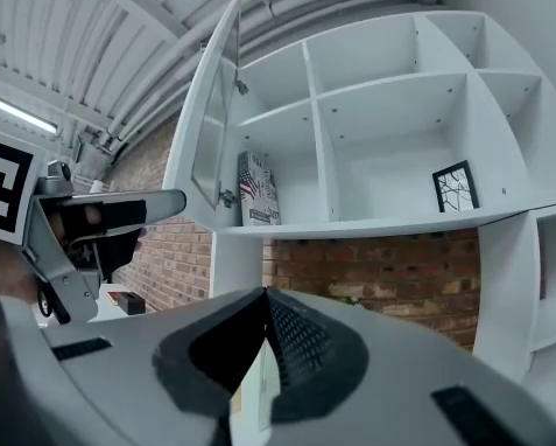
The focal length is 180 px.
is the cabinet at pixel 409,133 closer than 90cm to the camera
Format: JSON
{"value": true}
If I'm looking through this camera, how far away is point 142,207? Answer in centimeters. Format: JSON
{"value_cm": 11.9}
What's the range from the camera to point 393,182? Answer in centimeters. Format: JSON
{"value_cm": 47.5}
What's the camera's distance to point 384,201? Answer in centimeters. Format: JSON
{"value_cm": 48.4}
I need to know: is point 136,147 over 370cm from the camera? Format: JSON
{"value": false}
